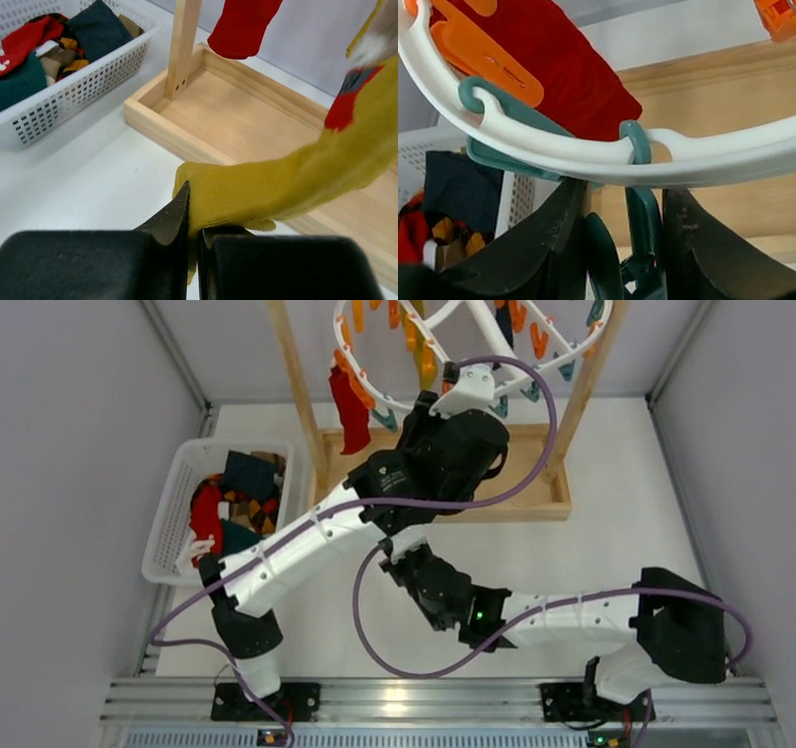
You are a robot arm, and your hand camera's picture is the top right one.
* **lens-to-spot at pixel <648, 267> distance (cm):** 13
* **the teal clip at <641, 275> to the spot at pixel <533, 139> dist (cm):** 5
* **the spot at pixel <588, 221> vs the spot at pixel <471, 194> closest:** spot at pixel <588, 221>
* **depth of the spot at pixel <770, 145> (cm):** 11
* **the teal clip at <641, 275> camera distance (cm):** 13
* **the spot at pixel <528, 210> vs the spot at pixel <533, 139> nearer:** spot at pixel <533, 139>
